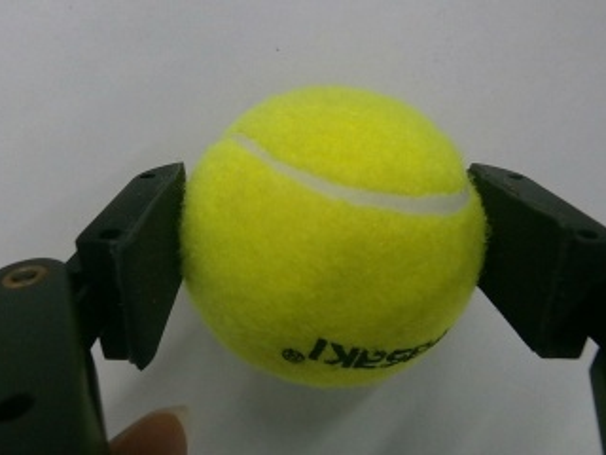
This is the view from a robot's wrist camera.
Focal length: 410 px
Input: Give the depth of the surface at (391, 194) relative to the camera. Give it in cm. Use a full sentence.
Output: The picture puts the surface at (391, 194) at a depth of 7.9 cm.
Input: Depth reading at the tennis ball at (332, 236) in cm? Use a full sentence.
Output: The distance between the camera and the tennis ball at (332, 236) comes out to 7.6 cm.
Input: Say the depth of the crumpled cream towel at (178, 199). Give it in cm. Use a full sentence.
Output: This photo doesn't show any crumpled cream towel.
